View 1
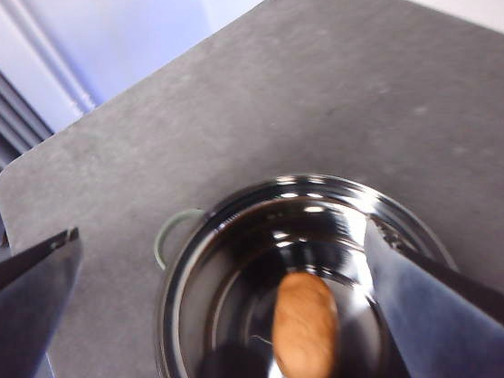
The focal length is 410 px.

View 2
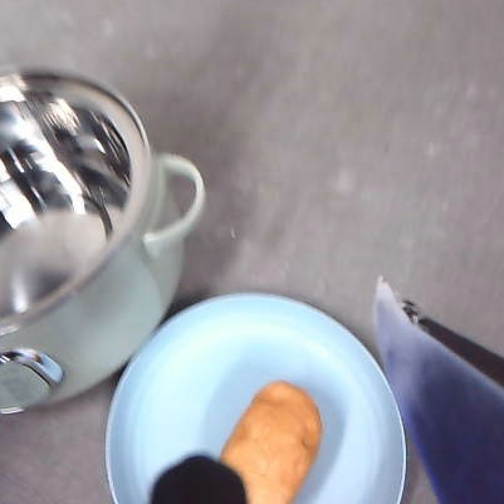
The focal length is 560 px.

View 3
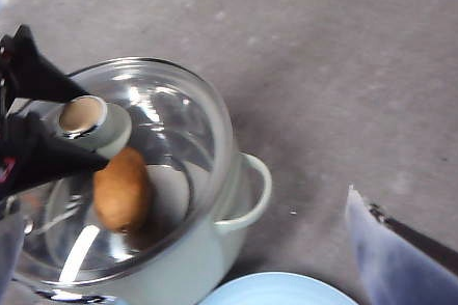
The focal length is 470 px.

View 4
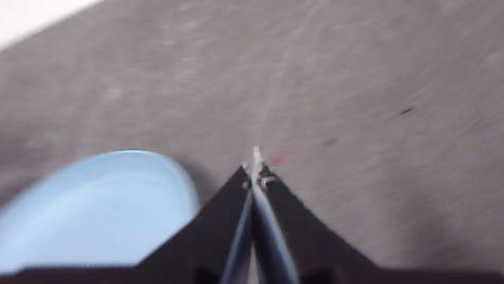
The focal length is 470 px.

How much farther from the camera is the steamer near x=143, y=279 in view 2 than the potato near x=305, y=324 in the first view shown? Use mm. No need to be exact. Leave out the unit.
60
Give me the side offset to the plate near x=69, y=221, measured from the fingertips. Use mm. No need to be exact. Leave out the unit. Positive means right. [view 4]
-133
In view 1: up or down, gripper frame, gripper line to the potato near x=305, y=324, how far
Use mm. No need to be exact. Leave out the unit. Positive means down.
+173
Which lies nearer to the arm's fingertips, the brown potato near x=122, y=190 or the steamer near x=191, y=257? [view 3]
steamer
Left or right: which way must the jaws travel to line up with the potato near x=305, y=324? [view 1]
right
